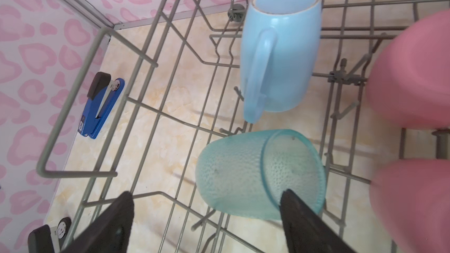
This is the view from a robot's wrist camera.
The object referred to as the blue stapler is roughly 14.6cm long.
The light-blue mug lies at roughly 14.6cm from the camera.
The camera sees the blue stapler at a depth of 42.0cm.
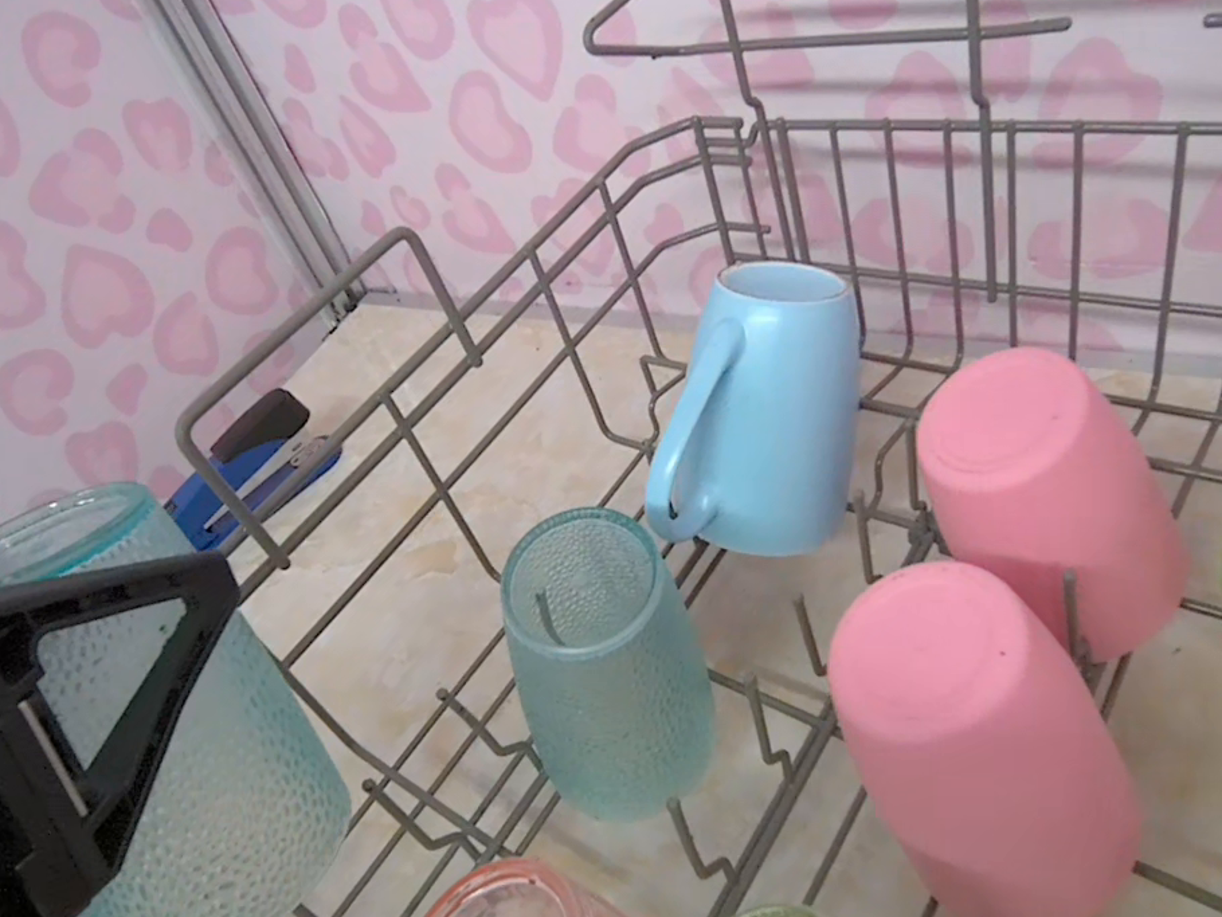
The object referred to as the teal tumbler at [600, 631] is roughly 11.9cm long.
The blue mug lies at roughly 38.0cm from the camera.
The camera sees the teal tumbler at [600, 631] at a depth of 30.5cm.
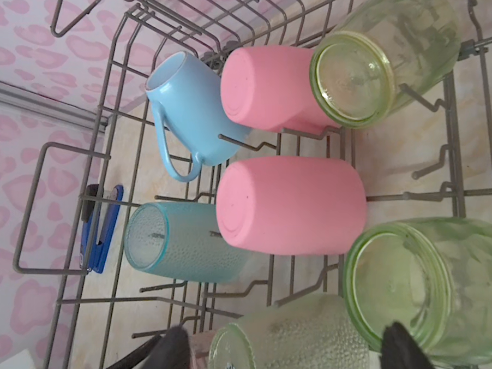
The object referred to as the cup at [292, 202] is roughly 12.0cm long.
The light-blue mug lies at roughly 36.8cm from the camera.
The camera sees the cup at [292, 202] at a depth of 26.0cm.
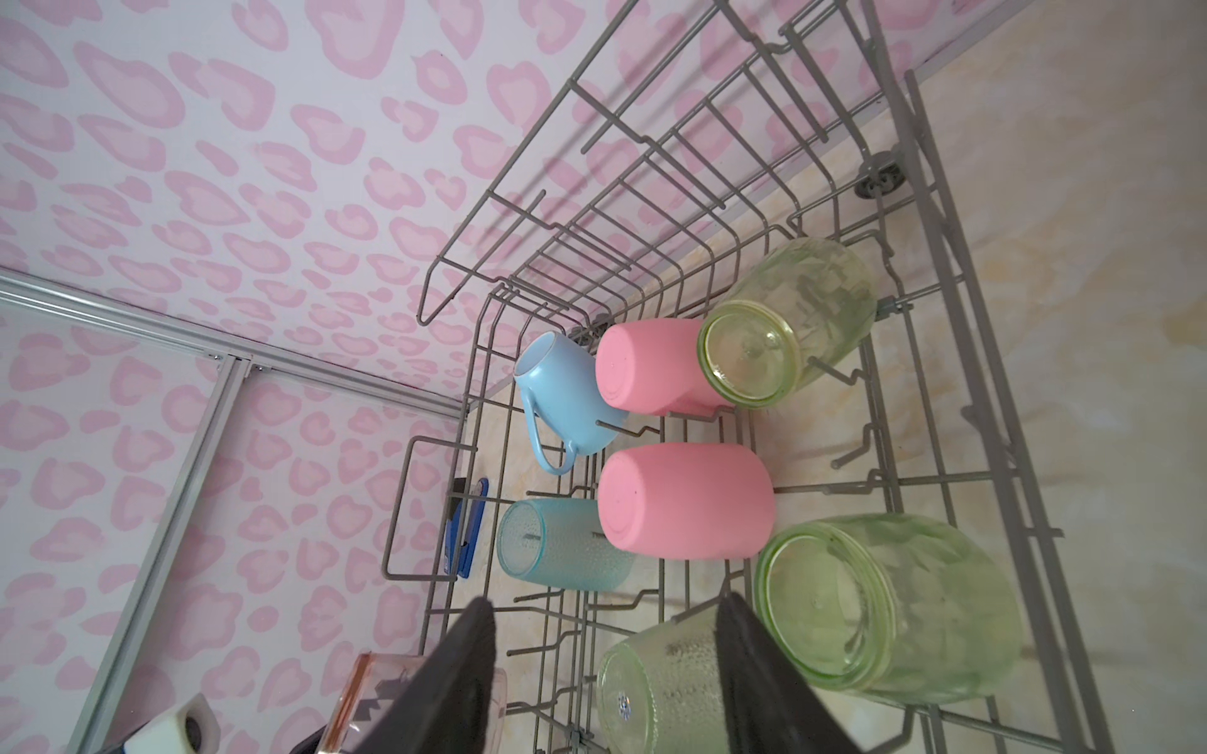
The cup at [685, 496] lies at roughly 25.9cm from the camera.
The camera sees the blue mug at a depth of 38.8cm.
